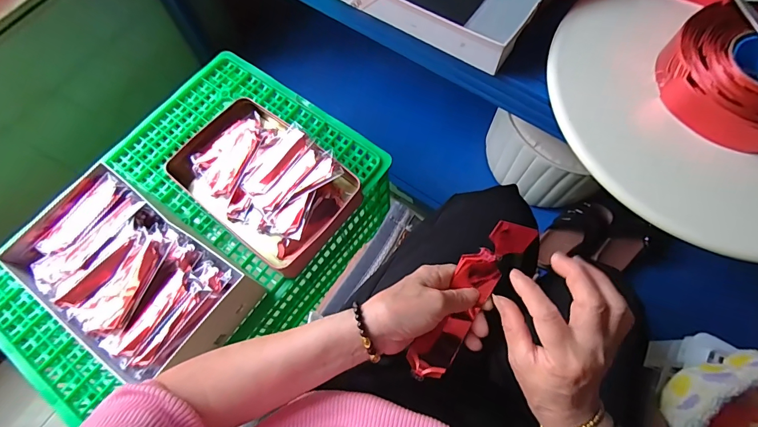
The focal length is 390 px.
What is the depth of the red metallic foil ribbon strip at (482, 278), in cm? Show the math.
Endpoints: (515, 223), (412, 374)
Real size ~ 16.7 cm
Size in pixels = sqrt((515 - 412)**2 + (374 - 223)**2) = 183 px
Distance = focal length * real size / size in pixels = 390 * 16.7 / 183 = 35.6 cm
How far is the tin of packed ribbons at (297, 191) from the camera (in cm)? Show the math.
Endpoints: (203, 127), (331, 236)
Real size ~ 29.6 cm
Size in pixels = sqrt((331 - 203)**2 + (236 - 127)**2) = 168 px
Distance = focal length * real size / size in pixels = 390 * 29.6 / 168 = 68.7 cm
